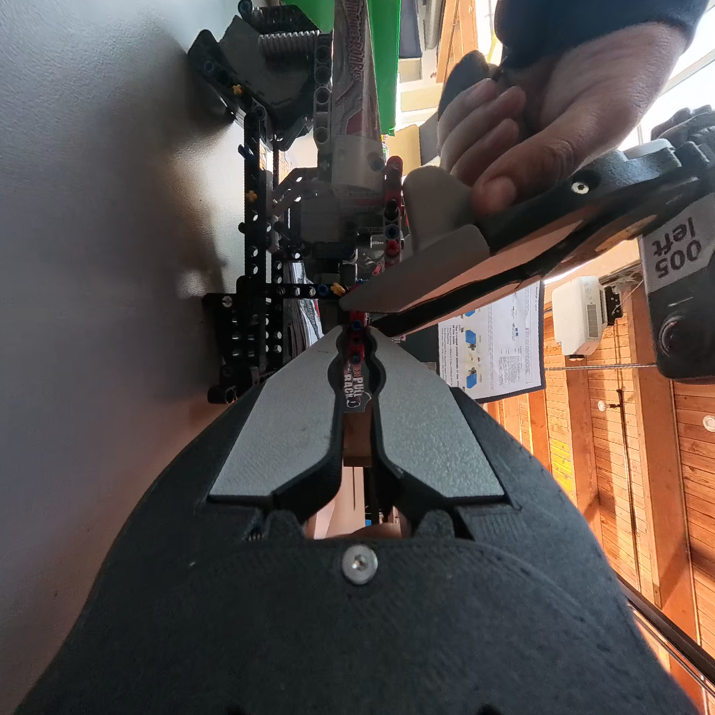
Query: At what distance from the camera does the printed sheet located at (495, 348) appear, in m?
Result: The printed sheet located at (495, 348) is at a depth of 0.59 m.
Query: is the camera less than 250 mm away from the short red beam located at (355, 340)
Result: yes
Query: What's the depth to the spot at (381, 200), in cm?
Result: In this image, the depth of the spot at (381, 200) is roughly 13 cm.
